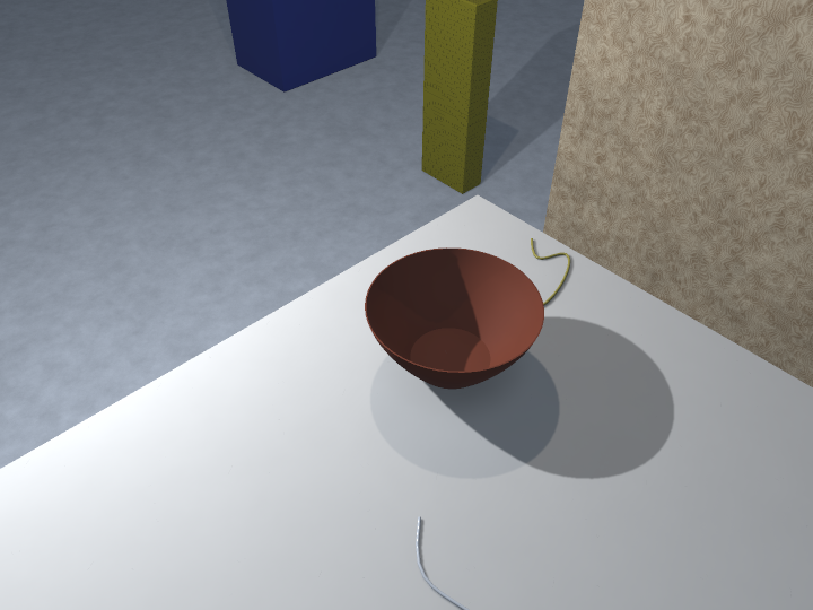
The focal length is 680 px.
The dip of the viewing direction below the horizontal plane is 44 deg.
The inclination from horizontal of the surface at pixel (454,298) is 57 deg.
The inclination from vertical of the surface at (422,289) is 31 deg.
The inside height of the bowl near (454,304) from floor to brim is 9 centimeters.
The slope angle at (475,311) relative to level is 55 deg.
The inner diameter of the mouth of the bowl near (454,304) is 20 centimeters.
